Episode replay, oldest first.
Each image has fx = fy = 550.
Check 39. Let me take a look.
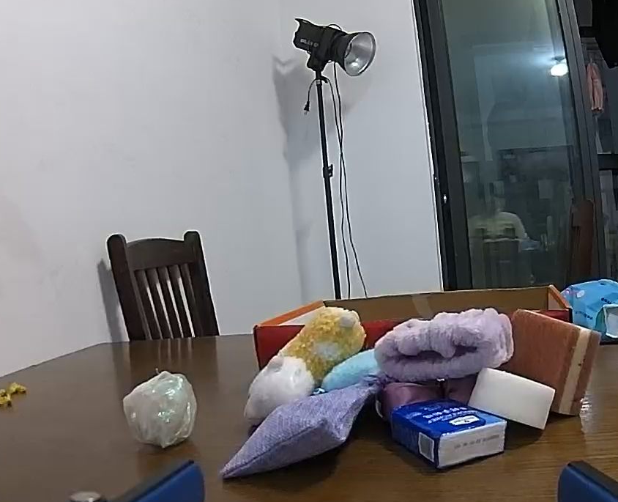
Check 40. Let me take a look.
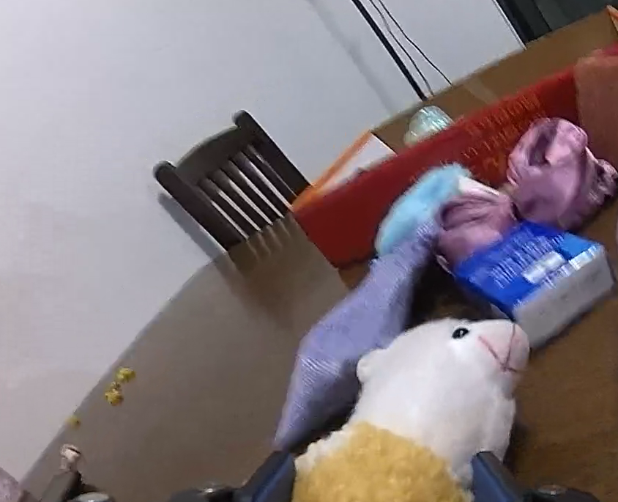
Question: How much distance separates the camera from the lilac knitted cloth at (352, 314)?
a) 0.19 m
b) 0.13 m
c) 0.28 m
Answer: c) 0.28 m

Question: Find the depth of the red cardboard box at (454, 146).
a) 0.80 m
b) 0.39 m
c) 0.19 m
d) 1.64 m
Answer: b) 0.39 m

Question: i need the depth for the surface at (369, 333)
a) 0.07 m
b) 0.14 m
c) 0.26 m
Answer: c) 0.26 m

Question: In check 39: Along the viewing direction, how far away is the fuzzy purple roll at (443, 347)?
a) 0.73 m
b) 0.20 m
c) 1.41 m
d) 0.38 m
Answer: d) 0.38 m

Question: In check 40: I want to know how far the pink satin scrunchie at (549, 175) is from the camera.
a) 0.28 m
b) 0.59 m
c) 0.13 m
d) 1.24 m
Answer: a) 0.28 m

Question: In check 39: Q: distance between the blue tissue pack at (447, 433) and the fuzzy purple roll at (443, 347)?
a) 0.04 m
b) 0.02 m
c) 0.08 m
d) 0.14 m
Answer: c) 0.08 m

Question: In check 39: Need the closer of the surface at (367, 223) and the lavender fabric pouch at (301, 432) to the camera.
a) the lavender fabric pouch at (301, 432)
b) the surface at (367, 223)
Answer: a) the lavender fabric pouch at (301, 432)

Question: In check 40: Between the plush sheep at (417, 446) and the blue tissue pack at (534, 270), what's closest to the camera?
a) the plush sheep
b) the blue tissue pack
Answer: a) the plush sheep

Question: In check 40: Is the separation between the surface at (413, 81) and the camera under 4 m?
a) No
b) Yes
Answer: b) Yes

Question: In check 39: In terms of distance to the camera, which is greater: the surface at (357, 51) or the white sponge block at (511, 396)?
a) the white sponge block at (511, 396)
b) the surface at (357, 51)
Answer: b) the surface at (357, 51)

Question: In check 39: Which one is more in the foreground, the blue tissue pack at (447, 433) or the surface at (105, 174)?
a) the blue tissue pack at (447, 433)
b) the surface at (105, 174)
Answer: a) the blue tissue pack at (447, 433)

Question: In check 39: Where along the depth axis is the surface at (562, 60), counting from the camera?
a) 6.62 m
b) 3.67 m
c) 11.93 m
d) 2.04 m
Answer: d) 2.04 m

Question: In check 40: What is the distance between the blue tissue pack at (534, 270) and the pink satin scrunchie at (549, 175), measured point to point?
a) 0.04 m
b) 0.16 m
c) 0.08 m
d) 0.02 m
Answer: c) 0.08 m

